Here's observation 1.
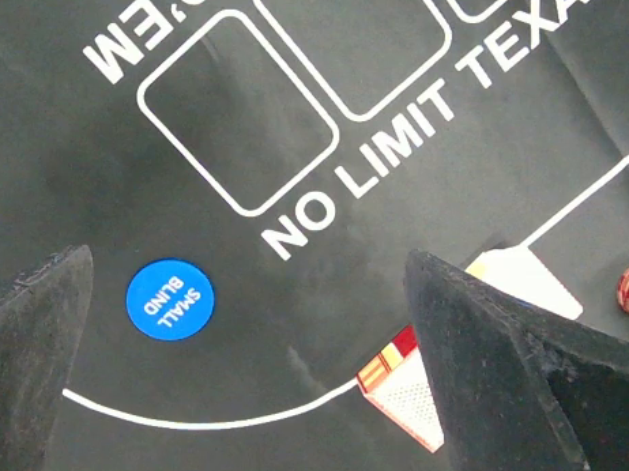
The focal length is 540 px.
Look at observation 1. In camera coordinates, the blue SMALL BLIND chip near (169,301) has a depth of 0.30 metres.
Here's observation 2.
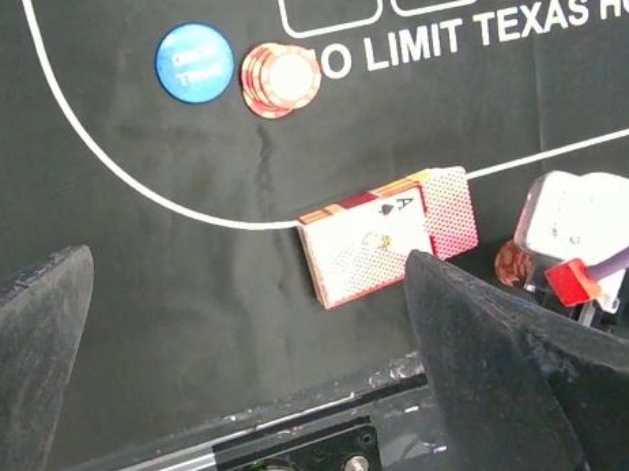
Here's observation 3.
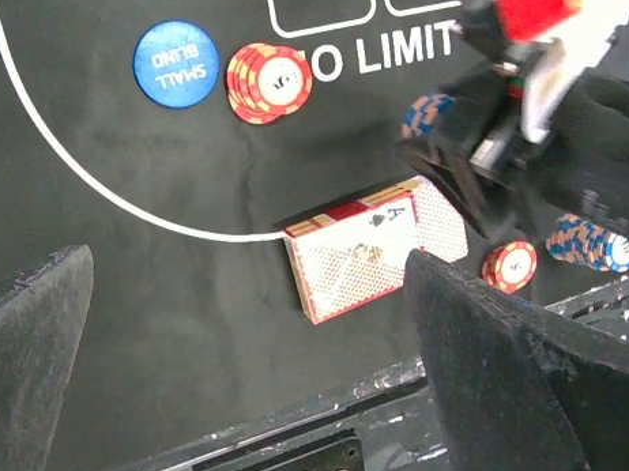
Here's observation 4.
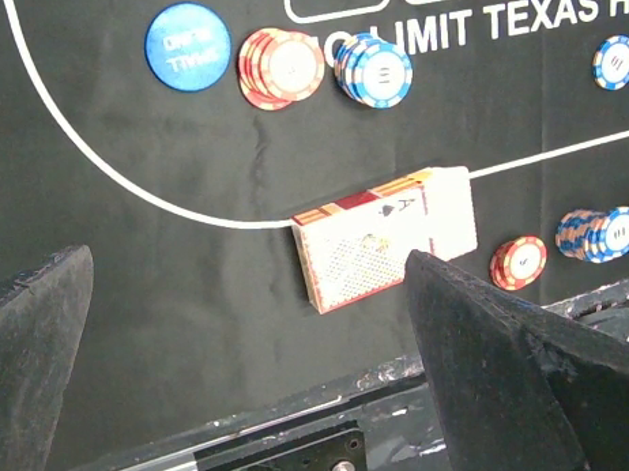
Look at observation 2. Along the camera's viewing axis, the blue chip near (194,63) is 0.33 metres out.
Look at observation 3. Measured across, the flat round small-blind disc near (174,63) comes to 0.05 metres.
